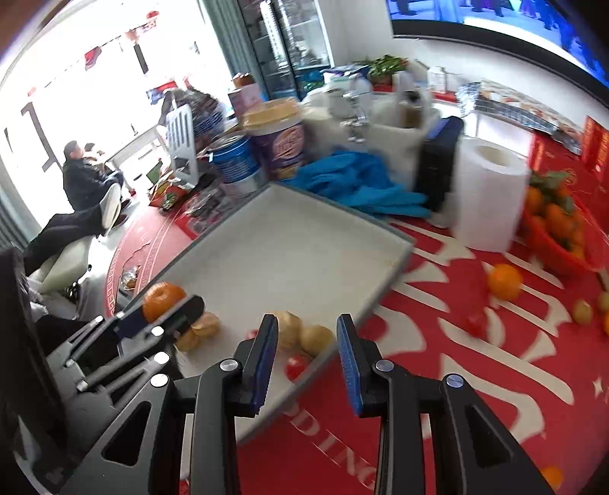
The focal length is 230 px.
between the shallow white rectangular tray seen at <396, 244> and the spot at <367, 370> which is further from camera The shallow white rectangular tray seen at <396, 244>.
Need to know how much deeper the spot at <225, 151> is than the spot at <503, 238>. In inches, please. 2.7 in.
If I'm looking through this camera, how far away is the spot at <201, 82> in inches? 72.3 in.
